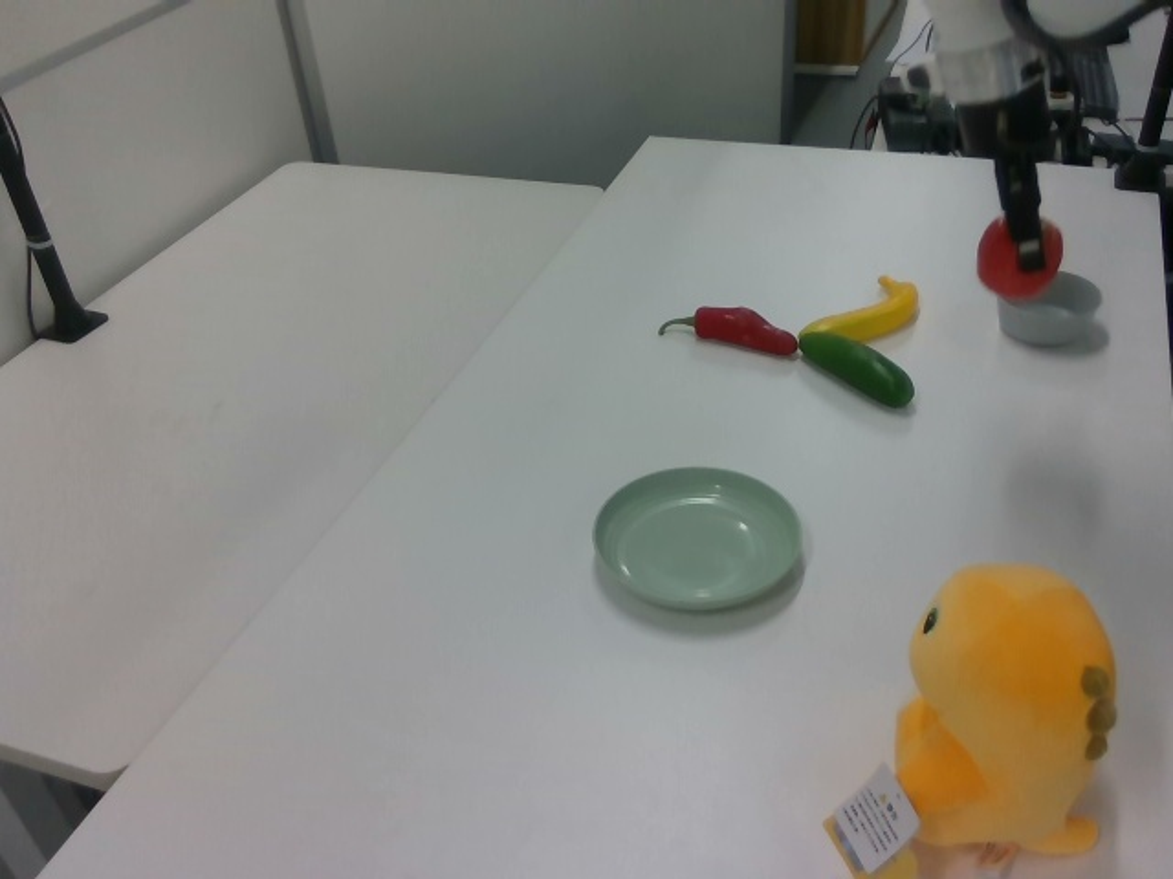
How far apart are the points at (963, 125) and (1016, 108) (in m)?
0.051
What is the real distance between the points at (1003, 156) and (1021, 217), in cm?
5.6
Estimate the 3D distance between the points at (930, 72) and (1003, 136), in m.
0.087
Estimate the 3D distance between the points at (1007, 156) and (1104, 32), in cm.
17.3
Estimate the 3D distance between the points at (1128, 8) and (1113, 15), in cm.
1.0
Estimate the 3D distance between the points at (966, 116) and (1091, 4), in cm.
18.9
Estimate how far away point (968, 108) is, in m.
0.996
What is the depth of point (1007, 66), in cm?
93.6
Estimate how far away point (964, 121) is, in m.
0.993
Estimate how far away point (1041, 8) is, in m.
0.814
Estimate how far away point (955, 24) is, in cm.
93.1
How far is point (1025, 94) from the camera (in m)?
0.973
